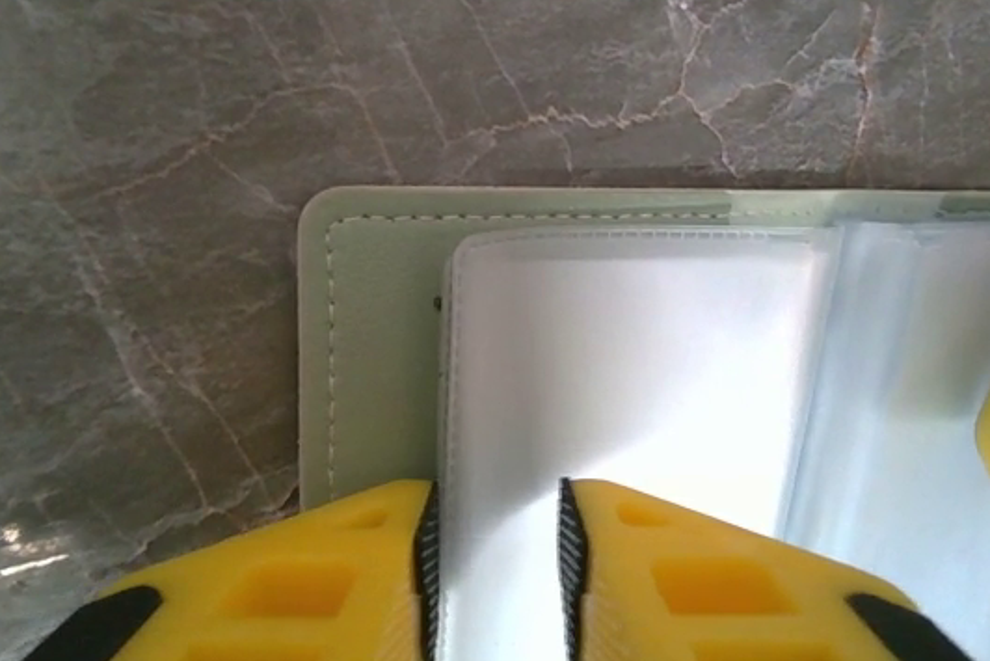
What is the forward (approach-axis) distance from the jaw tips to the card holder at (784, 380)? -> Looks like 0.023 metres.
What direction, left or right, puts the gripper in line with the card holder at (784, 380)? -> Right, no doubt.
